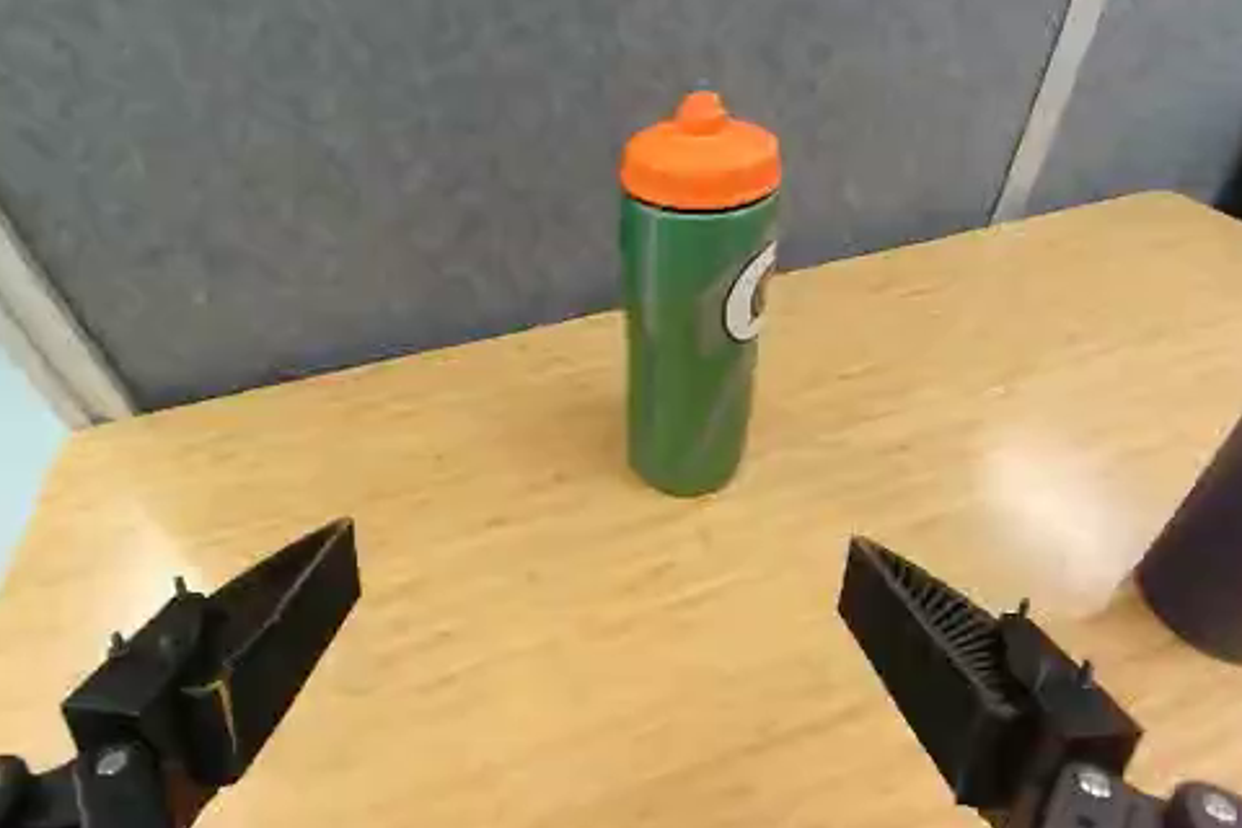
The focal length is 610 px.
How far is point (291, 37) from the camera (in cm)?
37.2
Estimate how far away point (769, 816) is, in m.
0.252
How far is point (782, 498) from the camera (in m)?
0.377
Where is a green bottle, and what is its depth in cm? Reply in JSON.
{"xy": [697, 309], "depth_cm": 28.6}
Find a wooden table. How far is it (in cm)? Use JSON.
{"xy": [472, 795], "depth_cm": 26.3}
